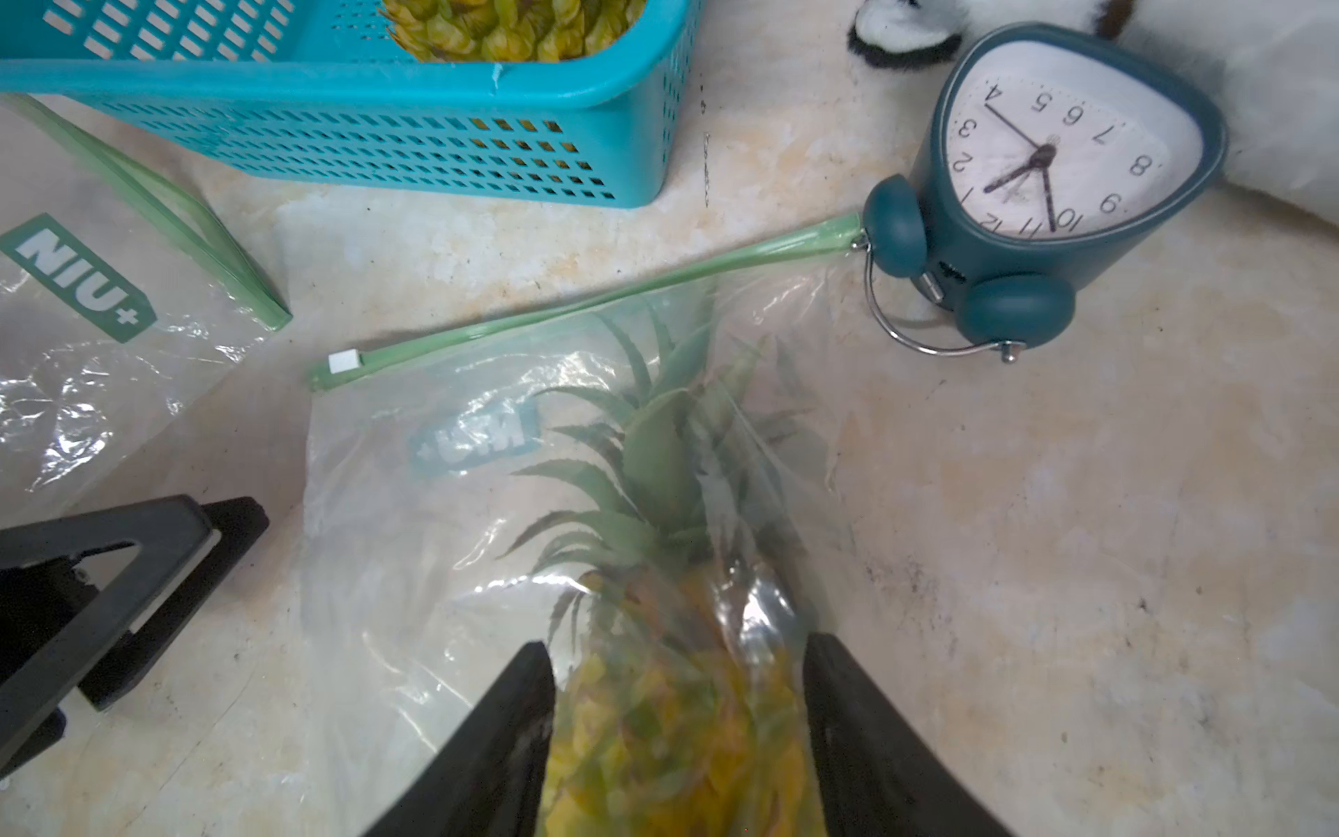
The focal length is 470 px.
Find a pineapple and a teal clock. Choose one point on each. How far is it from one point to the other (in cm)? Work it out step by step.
Pineapple: at (639, 748), depth ≈ 10.9 cm
Teal clock: at (1076, 144), depth ≈ 16.2 cm
Gap in the image plane ≈ 21.7 cm
Depth gap = 16.2 - 10.9 = 5.3 cm
Straight-line distance = √(gap in the image plane² + depth gap²) = √(21.7² + 5.3²) = 22.3 cm
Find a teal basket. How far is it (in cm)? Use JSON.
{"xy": [286, 88], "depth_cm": 16.8}
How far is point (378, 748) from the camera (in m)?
0.210
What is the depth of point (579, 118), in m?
0.172
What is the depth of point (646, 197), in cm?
23.8
